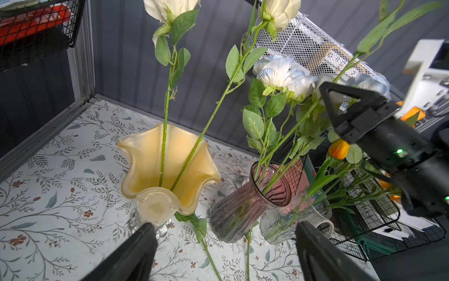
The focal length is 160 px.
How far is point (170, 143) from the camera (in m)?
0.284
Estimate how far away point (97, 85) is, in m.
0.542
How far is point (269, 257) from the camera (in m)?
0.440
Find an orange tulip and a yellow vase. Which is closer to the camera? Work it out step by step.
Orange tulip: pixel (339, 148), depth ≈ 35.0 cm
Yellow vase: pixel (159, 202), depth ≈ 21.3 cm
Comparison: 21.3 < 35.0
Closer: yellow vase
